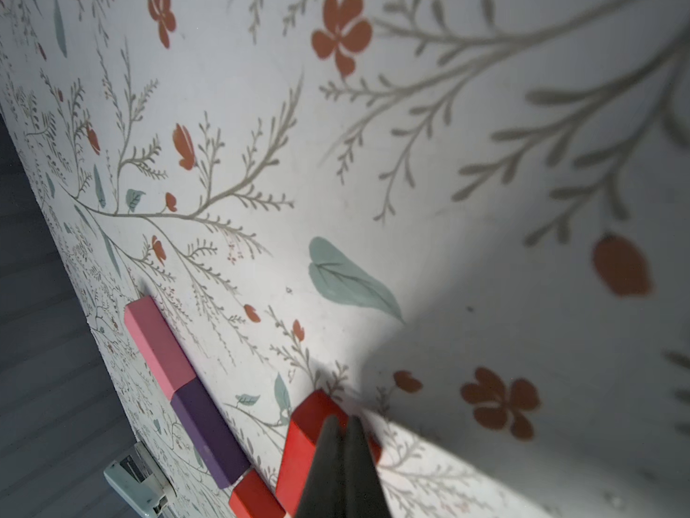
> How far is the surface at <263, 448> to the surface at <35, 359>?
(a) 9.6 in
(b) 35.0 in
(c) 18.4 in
(c) 18.4 in
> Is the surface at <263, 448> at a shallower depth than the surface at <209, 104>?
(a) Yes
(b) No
(b) No
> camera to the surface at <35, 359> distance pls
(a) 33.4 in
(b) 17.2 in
(b) 17.2 in
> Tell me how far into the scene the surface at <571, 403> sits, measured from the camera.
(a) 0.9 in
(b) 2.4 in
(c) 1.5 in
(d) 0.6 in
(b) 2.4 in
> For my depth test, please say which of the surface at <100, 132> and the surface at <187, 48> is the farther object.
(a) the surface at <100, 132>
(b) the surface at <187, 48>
(a) the surface at <100, 132>
